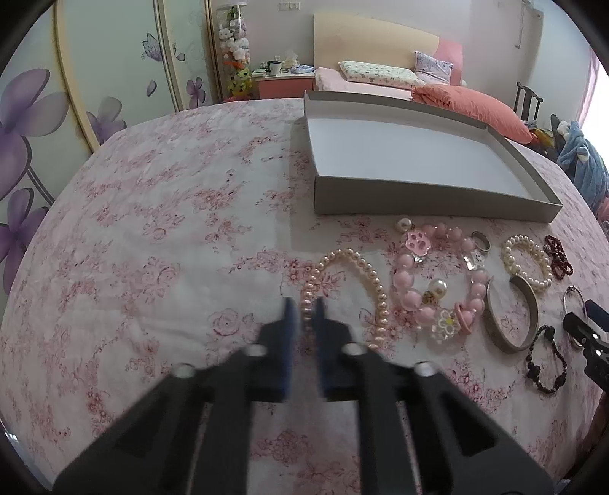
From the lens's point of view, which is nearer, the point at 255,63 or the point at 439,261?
the point at 439,261

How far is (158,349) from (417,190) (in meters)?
0.197

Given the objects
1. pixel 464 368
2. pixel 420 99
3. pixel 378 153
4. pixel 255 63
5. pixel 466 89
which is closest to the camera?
pixel 464 368

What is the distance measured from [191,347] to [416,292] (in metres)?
0.133

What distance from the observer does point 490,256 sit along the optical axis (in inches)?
5.82

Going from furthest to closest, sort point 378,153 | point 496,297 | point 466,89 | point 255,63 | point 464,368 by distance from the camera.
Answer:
point 255,63, point 466,89, point 378,153, point 496,297, point 464,368

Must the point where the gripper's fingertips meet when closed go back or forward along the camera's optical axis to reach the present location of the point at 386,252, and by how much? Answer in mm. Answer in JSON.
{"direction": "forward", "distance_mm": 21}

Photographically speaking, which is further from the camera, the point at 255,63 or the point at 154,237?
the point at 255,63

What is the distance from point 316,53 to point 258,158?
2.023 m

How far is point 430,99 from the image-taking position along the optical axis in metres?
1.025

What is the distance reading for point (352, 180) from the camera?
0.467 feet

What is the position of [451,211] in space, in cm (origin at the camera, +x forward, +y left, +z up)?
(16.6, -12.3, 3.0)

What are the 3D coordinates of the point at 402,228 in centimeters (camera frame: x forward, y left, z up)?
(15.7, -7.1, 1.4)

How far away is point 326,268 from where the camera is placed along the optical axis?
144mm

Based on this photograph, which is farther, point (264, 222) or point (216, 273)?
point (264, 222)

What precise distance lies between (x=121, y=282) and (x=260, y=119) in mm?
258

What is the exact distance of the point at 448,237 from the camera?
0.156 meters

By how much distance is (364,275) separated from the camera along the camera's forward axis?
141mm

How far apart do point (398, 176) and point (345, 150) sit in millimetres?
62

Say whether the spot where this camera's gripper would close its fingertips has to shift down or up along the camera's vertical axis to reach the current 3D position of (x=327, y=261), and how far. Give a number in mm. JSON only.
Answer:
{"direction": "up", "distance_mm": 27}

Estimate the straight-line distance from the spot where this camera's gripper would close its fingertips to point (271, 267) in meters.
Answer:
0.033

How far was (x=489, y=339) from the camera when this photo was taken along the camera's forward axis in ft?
0.359

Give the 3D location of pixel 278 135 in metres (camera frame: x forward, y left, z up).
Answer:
(0.247, 0.029, 0.130)

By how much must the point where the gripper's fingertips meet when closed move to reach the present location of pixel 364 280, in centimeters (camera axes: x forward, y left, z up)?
(0.8, -3.8, 1.5)

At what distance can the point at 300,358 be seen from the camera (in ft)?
0.367

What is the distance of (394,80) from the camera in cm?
132.4

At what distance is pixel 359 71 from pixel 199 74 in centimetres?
120.8
